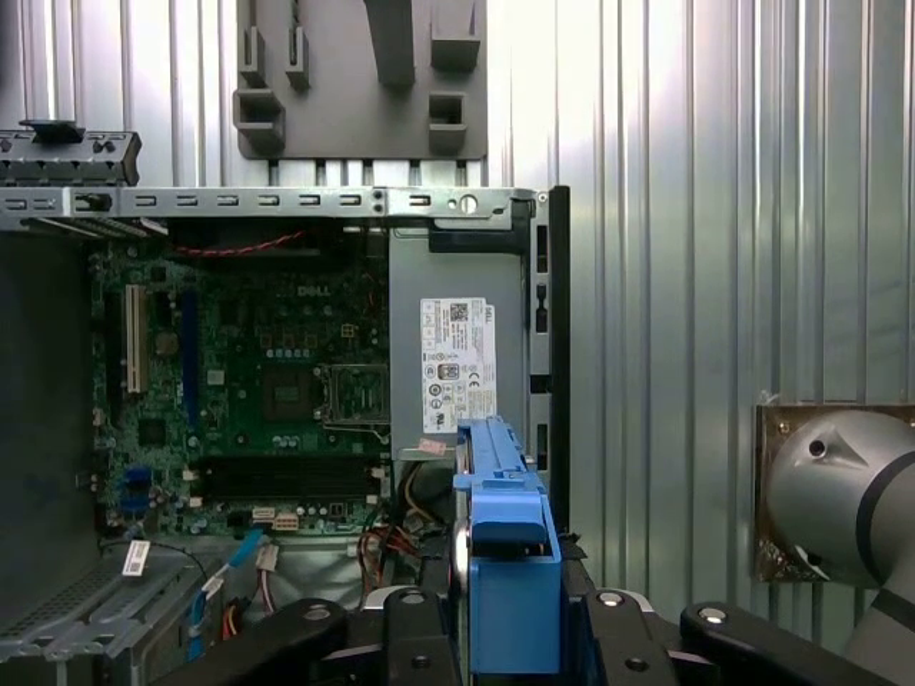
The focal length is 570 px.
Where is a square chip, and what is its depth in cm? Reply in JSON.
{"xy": [283, 385], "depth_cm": 46.0}
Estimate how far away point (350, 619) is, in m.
0.110
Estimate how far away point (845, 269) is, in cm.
49.8
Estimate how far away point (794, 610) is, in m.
0.505
